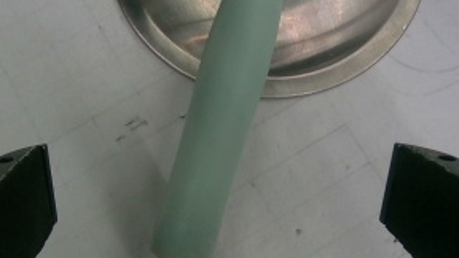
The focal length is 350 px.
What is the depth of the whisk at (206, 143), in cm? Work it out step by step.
Actual span ≈ 2.1 cm
Endpoints: (181, 136), (241, 153)
Apparent span = √((241 − 181)² + (153 − 136)²) = 62 px
Distance from the camera = focal length × actual span ÷ apparent span = 350 × 2.1 ÷ 62 = 11.9 cm
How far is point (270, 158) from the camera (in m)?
0.15
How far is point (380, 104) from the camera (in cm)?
15.1
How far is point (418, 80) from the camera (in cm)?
15.2
